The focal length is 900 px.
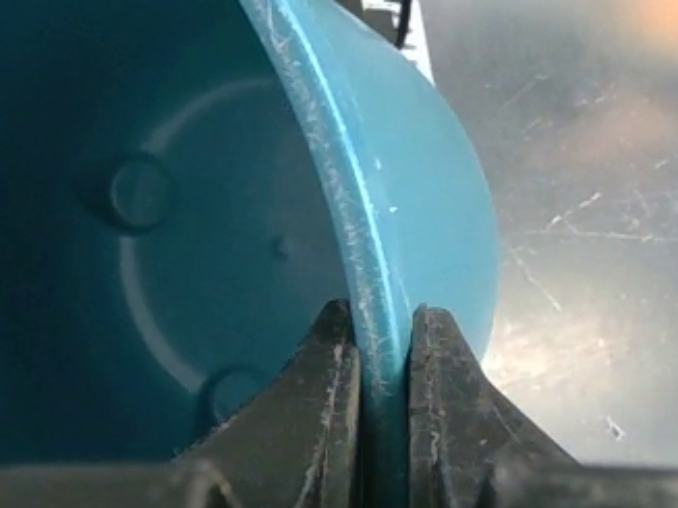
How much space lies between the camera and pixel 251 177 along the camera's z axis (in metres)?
0.257

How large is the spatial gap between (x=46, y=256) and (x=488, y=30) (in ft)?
1.306

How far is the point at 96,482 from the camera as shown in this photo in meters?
0.034

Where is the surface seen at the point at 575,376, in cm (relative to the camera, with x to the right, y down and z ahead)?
(14.9, 7.6, 55.6)

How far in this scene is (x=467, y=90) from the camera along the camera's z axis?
56.2 centimetres

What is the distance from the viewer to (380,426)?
0.093 m

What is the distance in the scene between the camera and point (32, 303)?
0.860 feet

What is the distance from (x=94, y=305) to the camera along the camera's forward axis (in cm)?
26.7

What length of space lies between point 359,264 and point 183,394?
0.160 m

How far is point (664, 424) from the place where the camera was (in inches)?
23.07

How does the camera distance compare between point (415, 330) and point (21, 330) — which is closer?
point (415, 330)

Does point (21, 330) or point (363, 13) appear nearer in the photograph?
point (21, 330)

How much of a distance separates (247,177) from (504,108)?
35.2 centimetres

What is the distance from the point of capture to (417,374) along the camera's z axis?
4.28 inches

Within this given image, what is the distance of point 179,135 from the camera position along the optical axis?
0.259 meters

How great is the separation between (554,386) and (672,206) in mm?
185

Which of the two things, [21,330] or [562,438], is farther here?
[562,438]

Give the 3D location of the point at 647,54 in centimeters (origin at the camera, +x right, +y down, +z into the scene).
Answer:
(23.5, -15.1, 66.2)

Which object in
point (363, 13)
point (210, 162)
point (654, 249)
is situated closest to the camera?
point (210, 162)

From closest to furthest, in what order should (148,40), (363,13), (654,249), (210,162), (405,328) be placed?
(405,328), (148,40), (210,162), (363,13), (654,249)

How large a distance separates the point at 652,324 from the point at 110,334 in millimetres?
436

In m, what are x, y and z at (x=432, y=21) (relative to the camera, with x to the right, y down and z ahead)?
(0.060, -0.147, 0.560)
